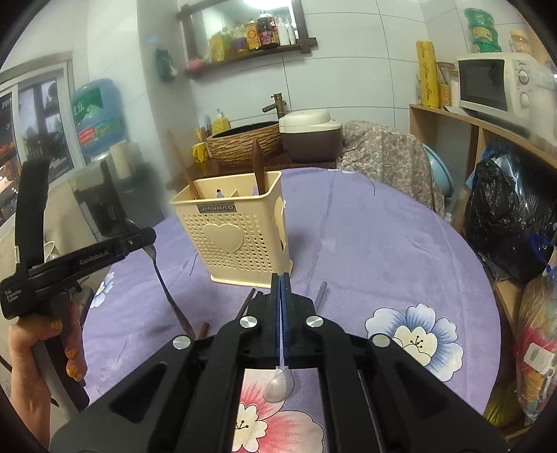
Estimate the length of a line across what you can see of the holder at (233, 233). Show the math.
Actual span ≈ 16.8 cm
Opposite edges: (224, 176), (238, 284)
Apparent span = √((238 - 224)² + (284 - 176)²) = 109 px
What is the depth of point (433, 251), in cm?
29.4
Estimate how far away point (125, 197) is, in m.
0.837
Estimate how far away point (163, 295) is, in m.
0.323
